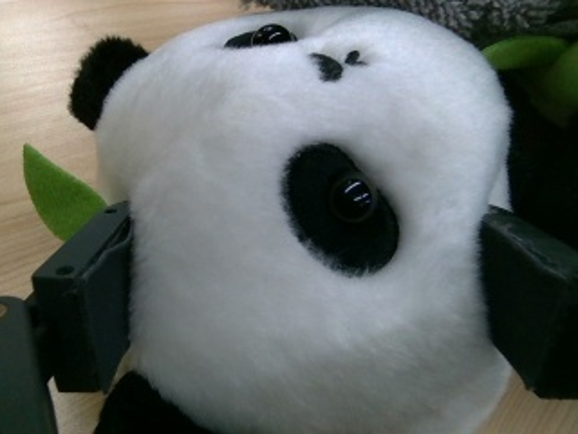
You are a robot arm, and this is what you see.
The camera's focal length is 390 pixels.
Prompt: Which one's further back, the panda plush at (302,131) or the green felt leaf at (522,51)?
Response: green felt leaf

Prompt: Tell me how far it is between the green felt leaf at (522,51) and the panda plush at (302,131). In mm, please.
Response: 72

